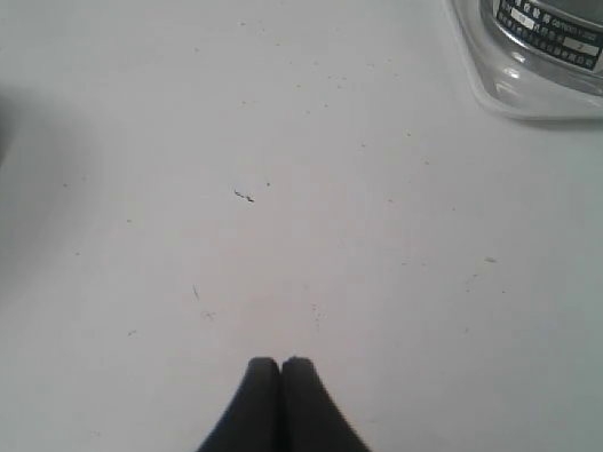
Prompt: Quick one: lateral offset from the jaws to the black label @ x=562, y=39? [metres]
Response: 0.177 m right

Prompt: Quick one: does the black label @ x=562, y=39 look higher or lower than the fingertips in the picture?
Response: higher

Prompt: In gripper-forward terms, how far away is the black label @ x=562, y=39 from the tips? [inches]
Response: 10.7 in

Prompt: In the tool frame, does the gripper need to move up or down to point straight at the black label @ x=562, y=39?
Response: up

